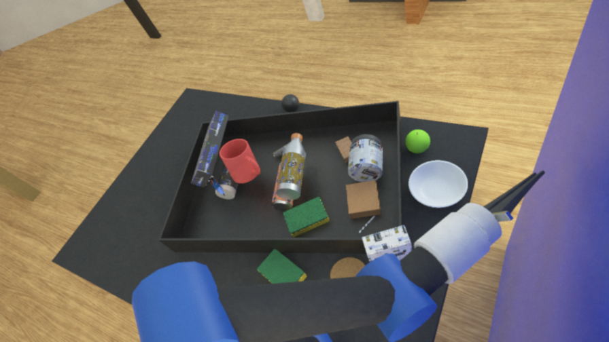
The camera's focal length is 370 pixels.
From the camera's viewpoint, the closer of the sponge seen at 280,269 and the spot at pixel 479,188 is the sponge seen at 280,269.
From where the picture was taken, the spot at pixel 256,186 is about 106 cm away.
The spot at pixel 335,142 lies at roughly 107 cm from the camera.
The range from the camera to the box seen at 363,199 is 90 cm.
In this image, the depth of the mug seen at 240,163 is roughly 96 cm.
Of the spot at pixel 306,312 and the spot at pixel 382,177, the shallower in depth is the spot at pixel 306,312.
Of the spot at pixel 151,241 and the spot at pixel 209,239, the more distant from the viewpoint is the spot at pixel 151,241.
